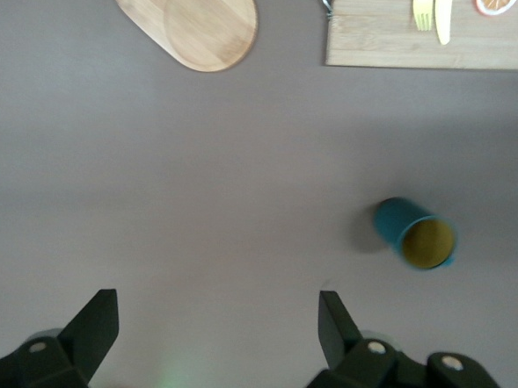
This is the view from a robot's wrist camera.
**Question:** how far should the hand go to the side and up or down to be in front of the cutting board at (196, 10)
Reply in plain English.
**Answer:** Needs 5 centimeters to the left and 27 centimeters up to point at the cutting board at (196, 10).

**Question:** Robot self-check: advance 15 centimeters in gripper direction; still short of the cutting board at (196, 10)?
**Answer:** Yes.

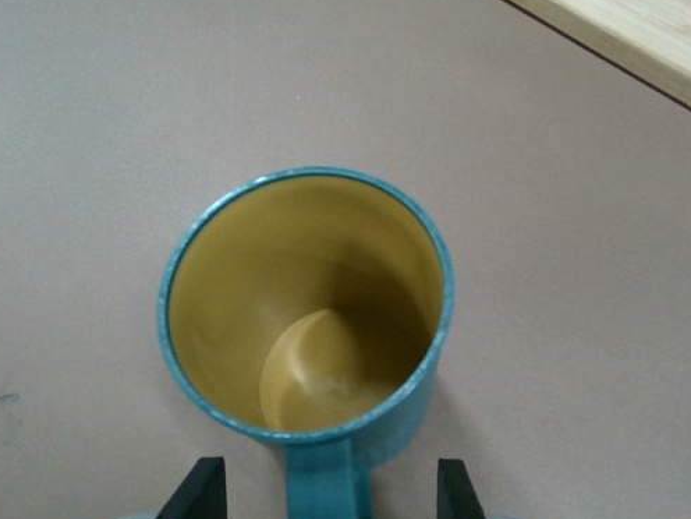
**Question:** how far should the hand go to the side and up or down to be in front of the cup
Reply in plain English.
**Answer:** Needs 1 centimeter to the left and 6 centimeters up to point at the cup.

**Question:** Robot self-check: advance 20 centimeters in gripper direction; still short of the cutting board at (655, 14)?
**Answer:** No.

